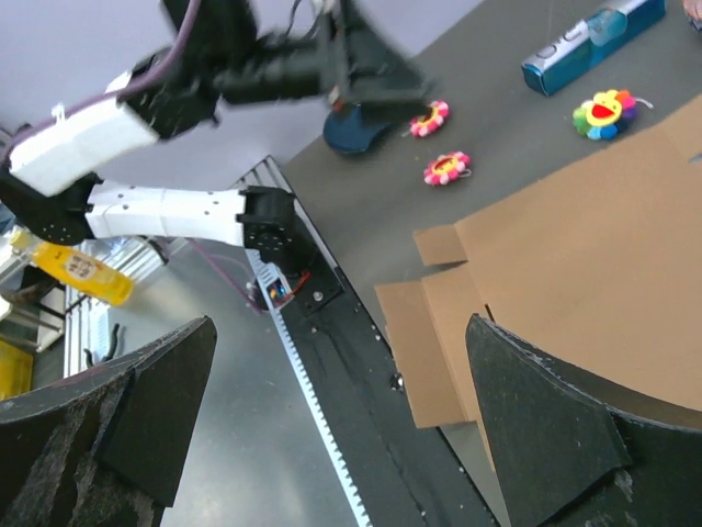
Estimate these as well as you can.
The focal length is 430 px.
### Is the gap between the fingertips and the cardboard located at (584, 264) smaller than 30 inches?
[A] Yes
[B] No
[A] Yes

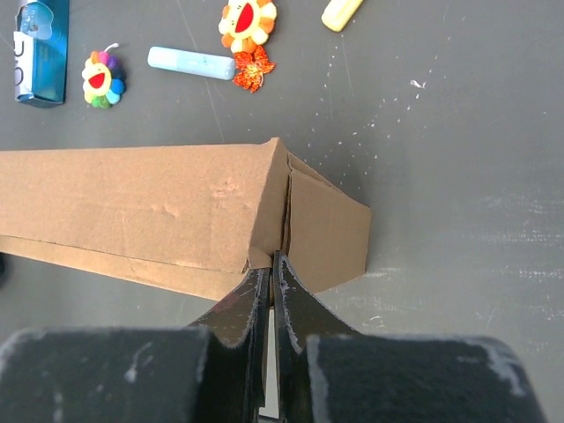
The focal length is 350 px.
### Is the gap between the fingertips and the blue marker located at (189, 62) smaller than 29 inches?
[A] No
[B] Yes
[B] Yes

